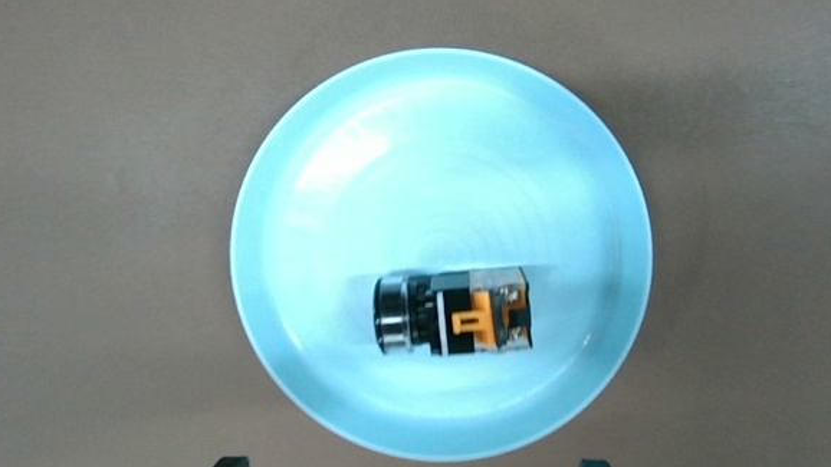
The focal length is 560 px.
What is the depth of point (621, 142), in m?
0.25
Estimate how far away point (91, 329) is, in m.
0.28
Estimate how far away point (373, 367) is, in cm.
27.1
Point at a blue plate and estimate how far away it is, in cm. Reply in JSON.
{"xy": [433, 158], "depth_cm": 24.6}
